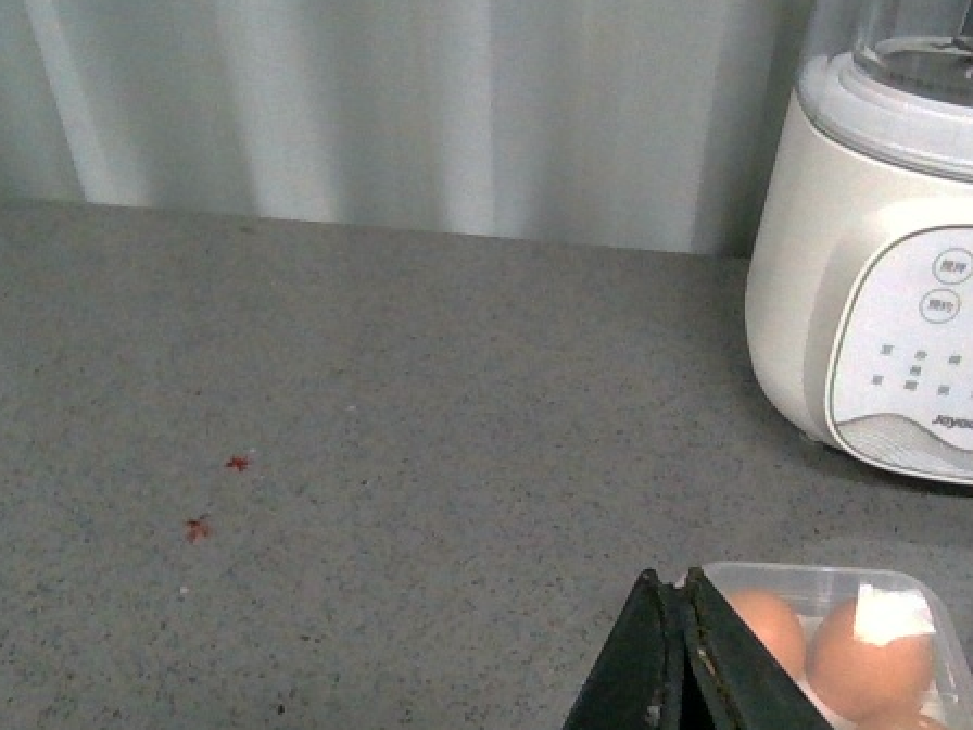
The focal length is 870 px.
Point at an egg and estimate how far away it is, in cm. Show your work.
Pixel: (759, 607)
Edge pixels: (746, 590), (805, 659)
Size in the image = √((805 - 746)² + (659 - 590)²) = 91 px
Physical size ≈ 3.2 cm
Depth = focal length · physical size / size in the image = 870 · 3.2 / 91 = 30.6 cm
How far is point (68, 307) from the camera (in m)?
0.560
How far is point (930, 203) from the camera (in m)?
0.357
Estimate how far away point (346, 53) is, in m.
0.588
